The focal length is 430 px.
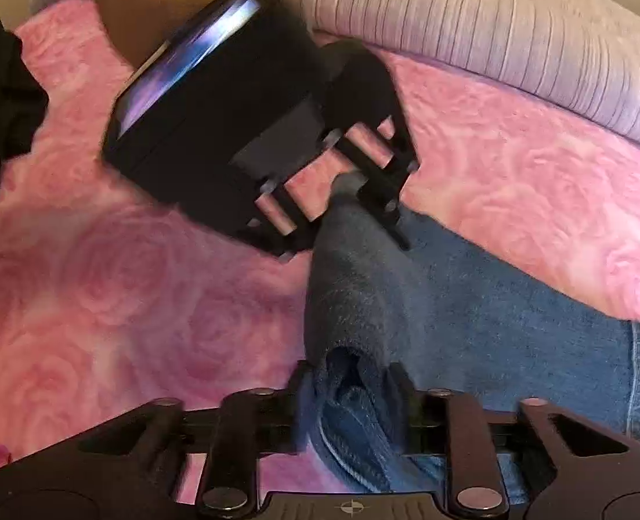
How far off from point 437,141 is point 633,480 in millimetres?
414

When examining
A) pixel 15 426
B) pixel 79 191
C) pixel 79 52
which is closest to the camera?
pixel 15 426

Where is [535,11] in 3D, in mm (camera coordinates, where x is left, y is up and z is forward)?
(-282, 337, 460)

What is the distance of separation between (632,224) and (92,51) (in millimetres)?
692

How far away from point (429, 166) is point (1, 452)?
1.387 ft

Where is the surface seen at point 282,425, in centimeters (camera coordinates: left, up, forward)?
(0.9, -3.7, 9.2)

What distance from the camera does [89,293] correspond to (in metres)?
0.276

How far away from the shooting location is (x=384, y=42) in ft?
1.647

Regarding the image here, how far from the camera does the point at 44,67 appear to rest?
0.444m

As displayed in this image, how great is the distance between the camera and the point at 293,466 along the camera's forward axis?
0.659 ft

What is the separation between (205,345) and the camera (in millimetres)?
264

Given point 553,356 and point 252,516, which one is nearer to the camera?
point 252,516

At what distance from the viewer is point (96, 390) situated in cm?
23.6

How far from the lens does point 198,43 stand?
0.422 ft

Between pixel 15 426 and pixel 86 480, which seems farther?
pixel 15 426

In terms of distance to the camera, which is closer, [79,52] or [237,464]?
[237,464]

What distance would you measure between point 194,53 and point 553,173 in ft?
1.369

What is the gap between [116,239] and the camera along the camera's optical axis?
0.306 m

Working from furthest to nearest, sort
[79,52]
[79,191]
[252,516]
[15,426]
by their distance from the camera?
1. [79,52]
2. [79,191]
3. [15,426]
4. [252,516]

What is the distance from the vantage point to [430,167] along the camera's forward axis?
40.2cm

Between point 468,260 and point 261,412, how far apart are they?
246mm

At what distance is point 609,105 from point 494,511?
0.580 metres

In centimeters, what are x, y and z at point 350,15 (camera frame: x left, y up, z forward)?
(-3.5, 31.2, 49.2)
